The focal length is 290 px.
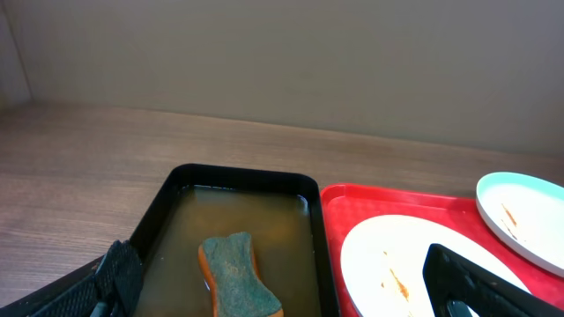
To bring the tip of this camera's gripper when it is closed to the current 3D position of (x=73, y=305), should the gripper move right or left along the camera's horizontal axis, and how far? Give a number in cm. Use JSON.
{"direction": "left", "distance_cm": 4.8}

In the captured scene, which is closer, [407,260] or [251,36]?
[407,260]

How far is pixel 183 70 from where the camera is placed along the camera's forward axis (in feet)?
1.851

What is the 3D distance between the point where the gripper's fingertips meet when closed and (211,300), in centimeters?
19.1

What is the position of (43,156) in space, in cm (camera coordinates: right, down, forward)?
(-35.6, -0.4, 42.1)

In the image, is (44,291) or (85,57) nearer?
(44,291)

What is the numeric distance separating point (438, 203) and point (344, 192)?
0.457ft

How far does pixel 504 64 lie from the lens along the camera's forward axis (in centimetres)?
55.7

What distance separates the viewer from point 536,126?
0.624 m

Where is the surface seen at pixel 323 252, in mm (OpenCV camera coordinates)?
(41, 94, 289)

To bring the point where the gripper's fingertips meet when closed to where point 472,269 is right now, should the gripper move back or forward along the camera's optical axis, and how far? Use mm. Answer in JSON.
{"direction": "back", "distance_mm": 22}

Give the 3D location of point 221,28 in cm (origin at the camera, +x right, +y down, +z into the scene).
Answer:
(-11.4, -24.1, 52.5)

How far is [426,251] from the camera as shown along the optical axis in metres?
0.333

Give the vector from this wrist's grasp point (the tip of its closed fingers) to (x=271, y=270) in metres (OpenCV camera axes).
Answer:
(-0.010, 0.078, 0.191)

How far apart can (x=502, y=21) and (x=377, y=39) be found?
0.227 meters

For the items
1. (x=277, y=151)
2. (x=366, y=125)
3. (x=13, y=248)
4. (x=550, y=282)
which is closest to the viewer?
(x=13, y=248)

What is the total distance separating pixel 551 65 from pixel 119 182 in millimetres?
800

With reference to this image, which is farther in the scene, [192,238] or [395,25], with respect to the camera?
[395,25]

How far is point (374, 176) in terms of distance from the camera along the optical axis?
0.479 m

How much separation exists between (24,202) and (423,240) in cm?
48.0

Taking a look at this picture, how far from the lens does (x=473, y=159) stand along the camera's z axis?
0.579m

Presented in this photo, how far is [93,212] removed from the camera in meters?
0.335

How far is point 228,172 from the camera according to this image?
37.6cm

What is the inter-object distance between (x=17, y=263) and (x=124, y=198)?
0.387 ft

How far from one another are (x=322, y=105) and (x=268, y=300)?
1.464 feet

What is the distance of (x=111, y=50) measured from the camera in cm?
54.5

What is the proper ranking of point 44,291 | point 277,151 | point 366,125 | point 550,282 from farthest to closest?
point 366,125
point 277,151
point 550,282
point 44,291
